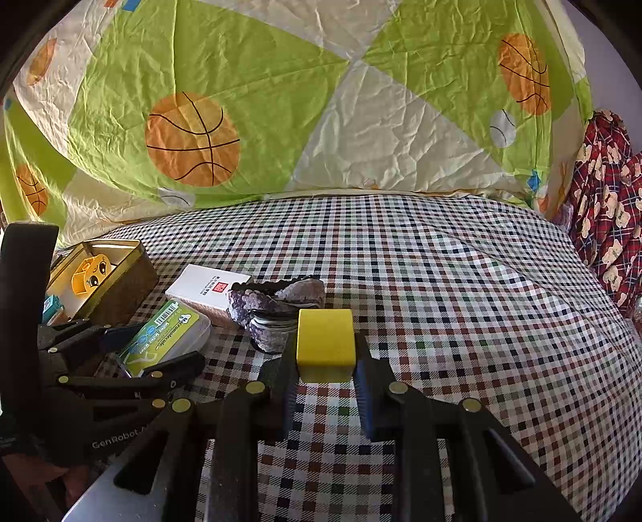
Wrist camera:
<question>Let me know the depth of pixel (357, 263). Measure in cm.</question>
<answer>24.3cm</answer>
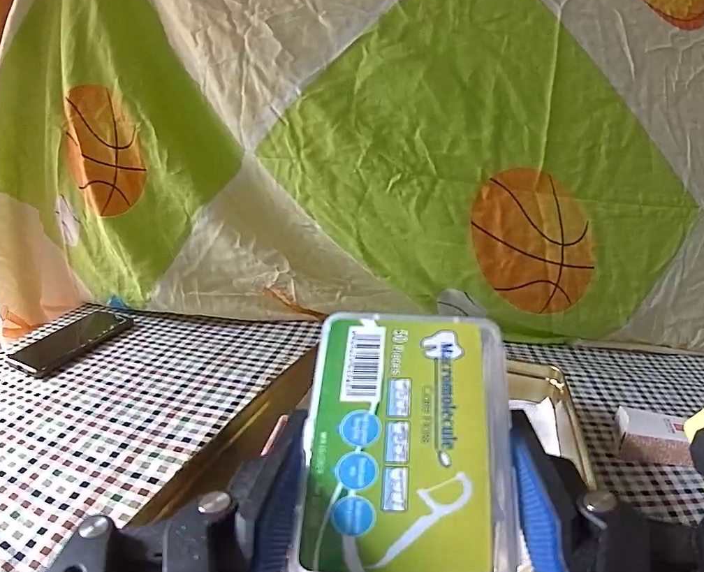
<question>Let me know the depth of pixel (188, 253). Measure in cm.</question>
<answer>47.8cm</answer>
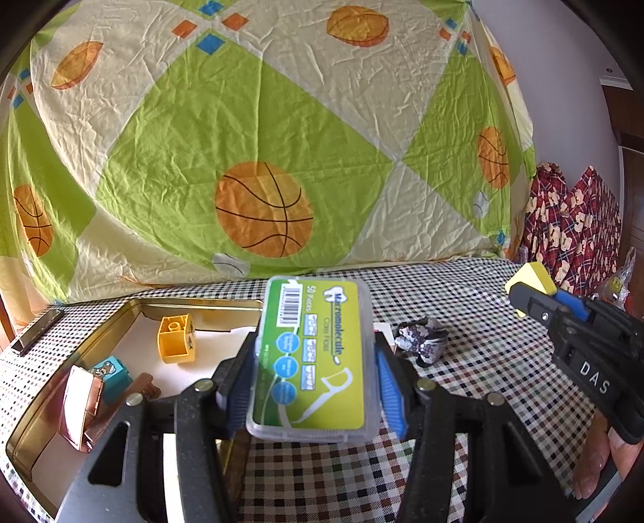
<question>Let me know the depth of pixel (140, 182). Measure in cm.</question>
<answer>29.7cm</answer>
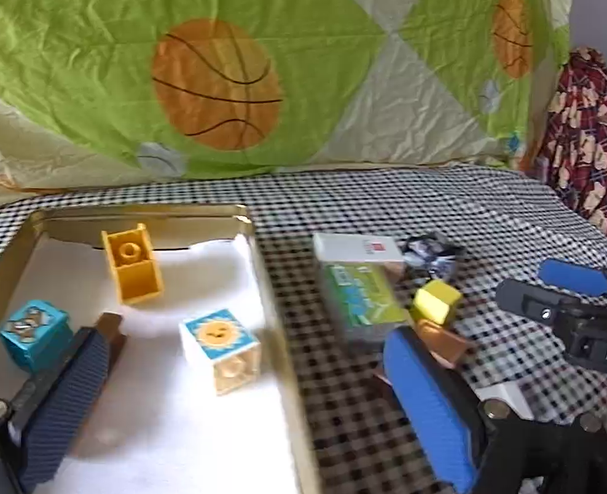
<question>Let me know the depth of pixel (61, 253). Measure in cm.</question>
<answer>27.8cm</answer>
